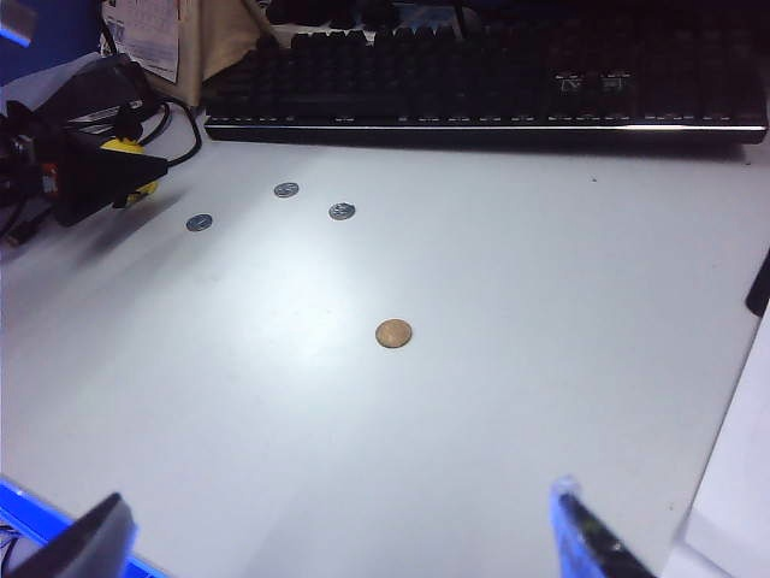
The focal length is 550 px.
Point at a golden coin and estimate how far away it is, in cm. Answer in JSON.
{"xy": [394, 334], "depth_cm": 30.2}
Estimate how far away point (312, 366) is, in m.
0.292
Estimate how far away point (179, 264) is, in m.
0.368
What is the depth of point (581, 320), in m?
0.293
